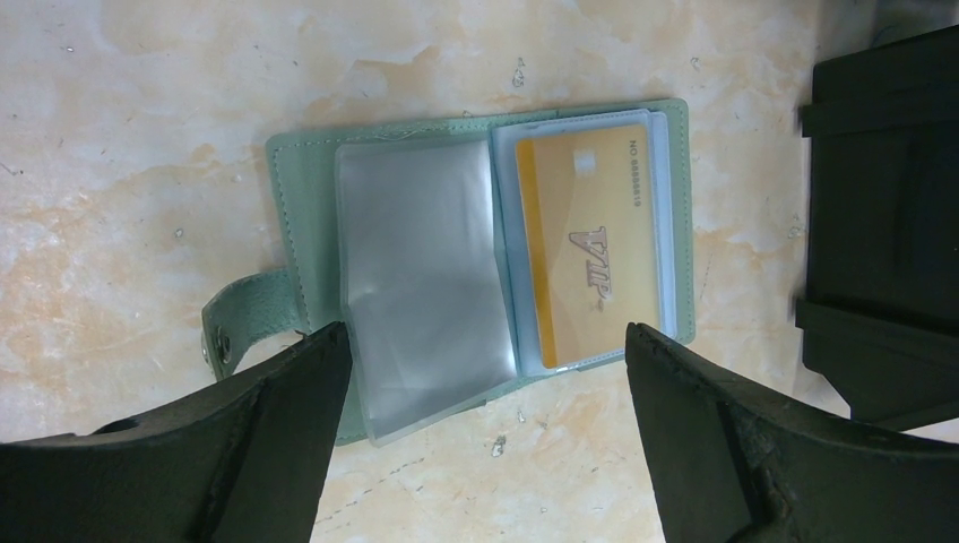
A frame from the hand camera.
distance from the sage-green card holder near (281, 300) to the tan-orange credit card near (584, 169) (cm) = 11.5
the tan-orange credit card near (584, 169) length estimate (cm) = 8.6
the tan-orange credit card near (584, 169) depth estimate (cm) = 17.8
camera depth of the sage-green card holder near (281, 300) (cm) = 16.2
